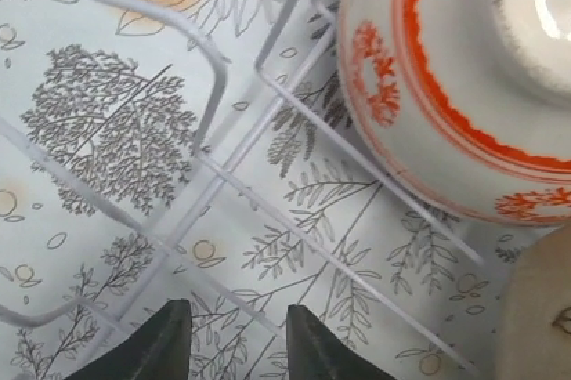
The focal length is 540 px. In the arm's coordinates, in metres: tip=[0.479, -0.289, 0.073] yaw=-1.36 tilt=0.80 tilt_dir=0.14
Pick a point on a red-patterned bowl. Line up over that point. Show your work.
Red-patterned bowl: at (530, 79)
Spot straight below the gripper: (228, 288)
Error right in the image ≈ 0.055 m
Error up in the image ≈ 0.055 m
Image right, in the arm's axes = (cos(yaw), sin(yaw)) = (cos(-1.36), sin(-1.36)) = (0.209, -0.978)
Image up, in the arm's axes = (-sin(yaw), cos(yaw)) = (0.978, 0.209)
Move = error right × image right + error up × image up = 0.055 × (0.209, -0.978) + 0.055 × (0.978, 0.209) = (0.065, -0.042) m
New position = tip + move = (0.479, -0.289) + (0.065, -0.042) = (0.544, -0.331) m
Length of the move = √(0.065² + (-0.042)²) = 0.077 m
Lined up already (within 0.02 m)? 0.077 ≥ 0.02, so no
